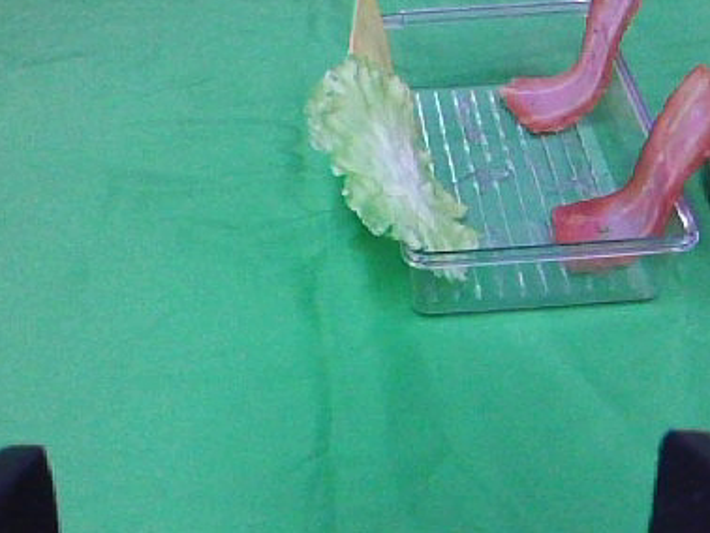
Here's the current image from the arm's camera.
Nudge the lettuce a little leftward in the picture: are the bacon strip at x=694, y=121 and the lettuce then further apart or closer together? Further apart
Would shifting the bacon strip a little to the left in the picture bring it closer to the lettuce there? Yes
